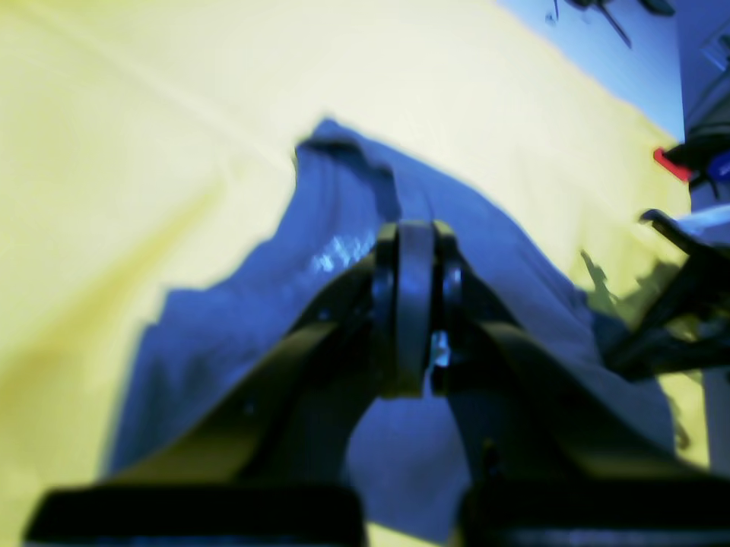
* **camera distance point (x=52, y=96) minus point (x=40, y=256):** 4 centimeters
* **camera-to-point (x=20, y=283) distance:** 18 centimeters
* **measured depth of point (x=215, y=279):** 21 centimeters
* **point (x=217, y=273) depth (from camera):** 21 centimeters
